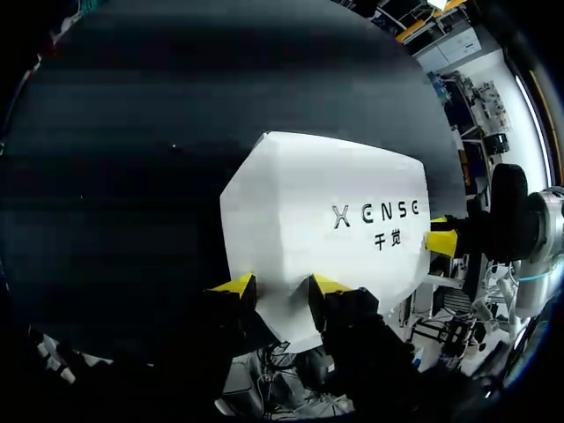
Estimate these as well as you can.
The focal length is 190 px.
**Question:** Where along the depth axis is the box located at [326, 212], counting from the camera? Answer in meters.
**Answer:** 0.119 meters

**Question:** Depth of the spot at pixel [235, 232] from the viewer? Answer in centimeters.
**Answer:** 12.1 centimeters

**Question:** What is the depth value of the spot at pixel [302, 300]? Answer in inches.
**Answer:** 4.5 inches

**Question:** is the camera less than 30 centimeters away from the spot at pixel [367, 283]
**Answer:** yep

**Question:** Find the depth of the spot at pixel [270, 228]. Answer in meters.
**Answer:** 0.113 meters

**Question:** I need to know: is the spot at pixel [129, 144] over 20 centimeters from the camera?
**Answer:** nope

